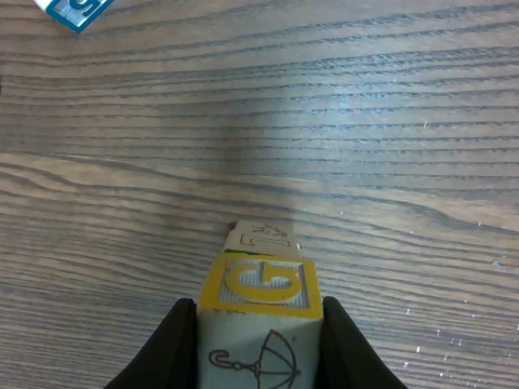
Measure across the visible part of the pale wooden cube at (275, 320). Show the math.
Physical size ≈ 2.9 cm
Opposite edges: (198, 320), (321, 320)
Size in the image = 321 - 198 = 123 px
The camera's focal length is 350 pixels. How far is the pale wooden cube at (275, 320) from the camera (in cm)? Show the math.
Distance = focal length * physical size / size in the image = 350 * 2.9 / 123 = 8.3 cm
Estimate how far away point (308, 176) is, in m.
0.180
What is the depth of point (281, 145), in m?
0.178
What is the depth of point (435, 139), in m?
0.175
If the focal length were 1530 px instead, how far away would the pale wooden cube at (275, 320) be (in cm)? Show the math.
Distance = focal length * physical size / size in the image = 1530 * 2.9 / 123 = 36.1 cm
